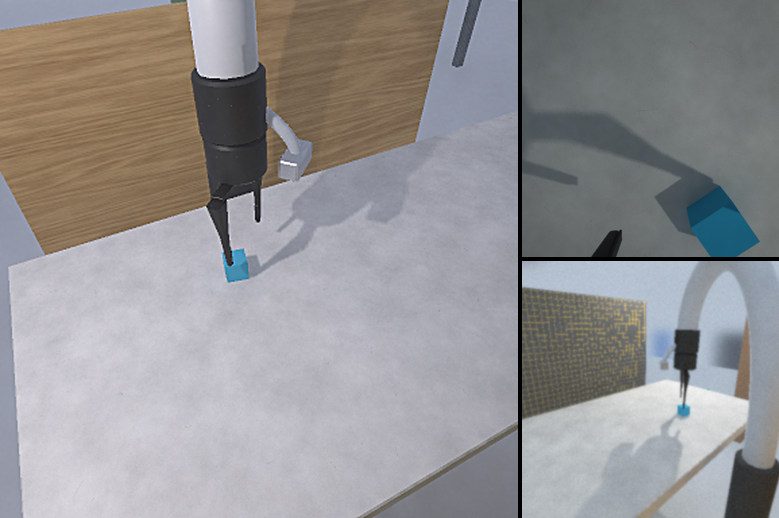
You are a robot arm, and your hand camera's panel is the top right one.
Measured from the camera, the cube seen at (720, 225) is 0.132 m away.
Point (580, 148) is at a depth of 0.169 m.
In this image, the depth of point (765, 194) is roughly 0.160 m.
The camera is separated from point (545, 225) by 0.174 m.
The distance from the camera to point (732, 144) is 0.160 m.
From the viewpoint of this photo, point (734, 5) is 0.155 m away.
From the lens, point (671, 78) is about 0.161 m away.
